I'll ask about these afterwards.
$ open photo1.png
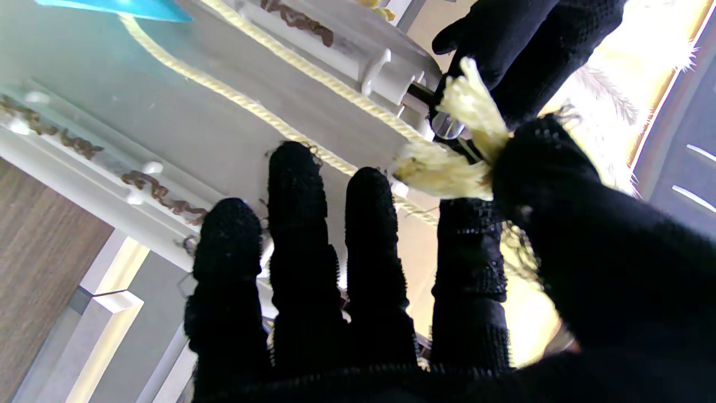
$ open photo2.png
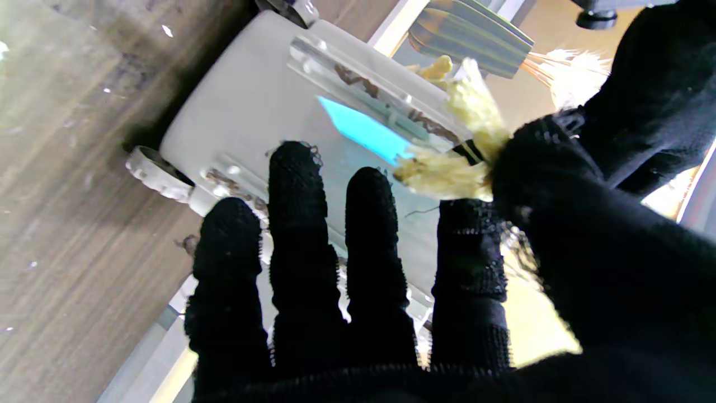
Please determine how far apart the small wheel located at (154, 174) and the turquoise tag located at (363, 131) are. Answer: 159 millimeters
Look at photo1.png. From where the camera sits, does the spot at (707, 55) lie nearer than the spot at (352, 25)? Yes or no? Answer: No
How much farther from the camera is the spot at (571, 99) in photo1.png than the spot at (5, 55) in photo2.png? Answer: 257 millimeters
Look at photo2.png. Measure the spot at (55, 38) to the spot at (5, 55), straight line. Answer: 23 millimeters
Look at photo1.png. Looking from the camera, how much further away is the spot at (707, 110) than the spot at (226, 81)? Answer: 250 millimeters
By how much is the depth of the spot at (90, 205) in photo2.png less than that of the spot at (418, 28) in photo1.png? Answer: 153 millimeters
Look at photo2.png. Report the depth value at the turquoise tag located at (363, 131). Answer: 227 millimeters
